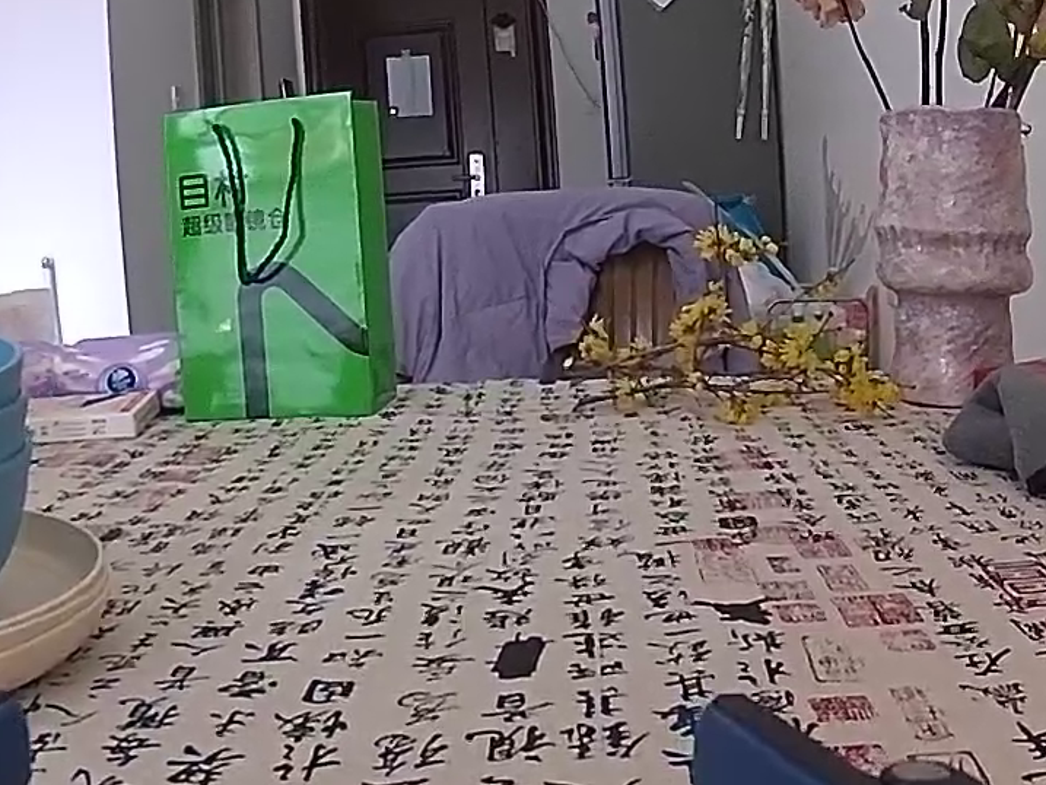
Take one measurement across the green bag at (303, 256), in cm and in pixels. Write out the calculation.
True size ≈ 18.7 cm
Opposite edges: (172, 266), (387, 251)
Size in pixels = sqrt((387 - 172)^2 + (266 - 251)^2) = 216 px
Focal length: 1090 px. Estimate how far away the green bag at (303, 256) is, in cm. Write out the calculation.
Depth = focal length * true size / size in pixels = 1090 * 18.7 / 216 = 94.4 cm
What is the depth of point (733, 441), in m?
0.731
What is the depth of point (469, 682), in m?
0.396
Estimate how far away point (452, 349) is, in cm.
153.5
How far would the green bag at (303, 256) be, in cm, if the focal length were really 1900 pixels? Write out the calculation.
Depth = focal length * true size / size in pixels = 1900 * 18.7 / 216 = 164.5 cm
